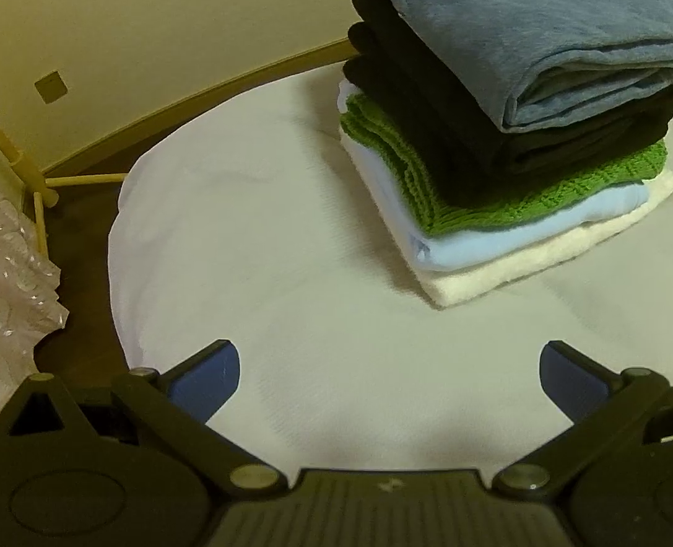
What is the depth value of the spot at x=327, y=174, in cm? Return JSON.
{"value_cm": 47.0}
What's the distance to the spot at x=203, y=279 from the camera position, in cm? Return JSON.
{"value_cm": 44.2}
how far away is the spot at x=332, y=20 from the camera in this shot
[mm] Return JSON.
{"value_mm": 1359}
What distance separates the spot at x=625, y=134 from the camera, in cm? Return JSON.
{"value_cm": 31.1}
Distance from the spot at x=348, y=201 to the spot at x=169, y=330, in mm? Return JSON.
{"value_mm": 216}
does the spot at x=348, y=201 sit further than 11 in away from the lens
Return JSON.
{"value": true}
